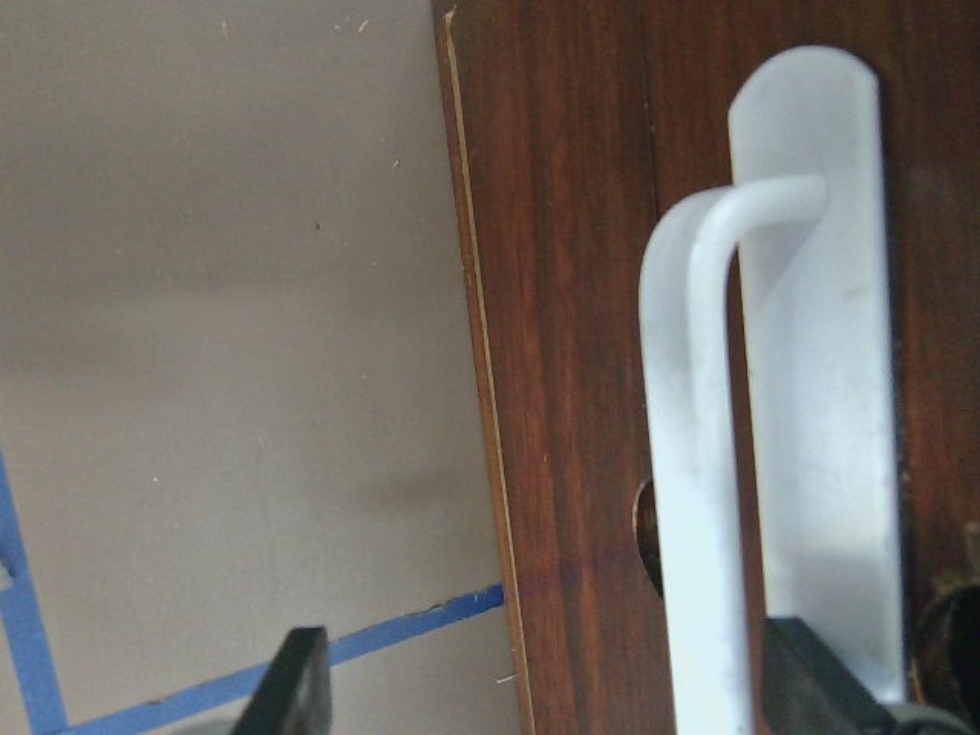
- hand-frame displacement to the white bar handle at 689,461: 2 cm to the right, 5 cm up and 4 cm back.
